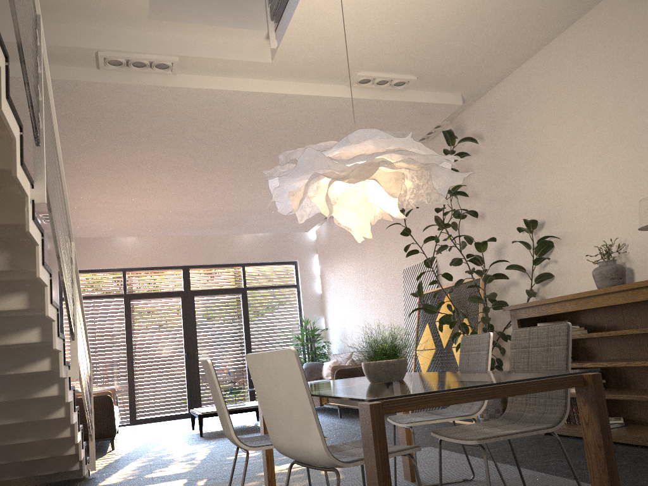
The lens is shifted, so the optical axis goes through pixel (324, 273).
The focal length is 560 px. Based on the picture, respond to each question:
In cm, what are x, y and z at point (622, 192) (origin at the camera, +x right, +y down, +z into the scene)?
(242, -66, 455)

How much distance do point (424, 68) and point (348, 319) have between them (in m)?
5.69

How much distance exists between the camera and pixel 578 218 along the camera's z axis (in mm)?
4997

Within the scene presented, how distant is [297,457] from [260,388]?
1.07 ft

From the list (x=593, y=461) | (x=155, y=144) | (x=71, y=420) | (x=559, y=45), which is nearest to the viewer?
(x=593, y=461)

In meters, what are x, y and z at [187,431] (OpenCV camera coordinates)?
(-1.99, 2.31, 8.18)

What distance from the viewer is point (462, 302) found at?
6587 mm

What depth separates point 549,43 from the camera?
5.23 m

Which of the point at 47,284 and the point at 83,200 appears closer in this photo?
the point at 47,284

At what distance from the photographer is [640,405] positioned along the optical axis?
4436mm

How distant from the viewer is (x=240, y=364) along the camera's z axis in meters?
11.1

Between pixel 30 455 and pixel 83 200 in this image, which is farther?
pixel 83 200

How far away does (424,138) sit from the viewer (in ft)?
23.8

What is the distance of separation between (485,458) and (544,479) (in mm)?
1302

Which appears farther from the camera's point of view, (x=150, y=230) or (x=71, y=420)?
(x=150, y=230)

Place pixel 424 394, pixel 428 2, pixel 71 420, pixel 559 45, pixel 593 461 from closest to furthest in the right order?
pixel 424 394, pixel 593 461, pixel 71 420, pixel 428 2, pixel 559 45

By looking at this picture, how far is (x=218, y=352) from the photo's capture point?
11.0 metres

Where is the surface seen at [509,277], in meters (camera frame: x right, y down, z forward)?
(1.96, 0.04, 5.94)

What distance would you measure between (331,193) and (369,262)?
619 centimetres

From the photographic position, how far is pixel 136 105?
537 centimetres

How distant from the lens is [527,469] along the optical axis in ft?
12.1

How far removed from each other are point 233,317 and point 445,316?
19.2ft

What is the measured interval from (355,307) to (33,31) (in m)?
7.75
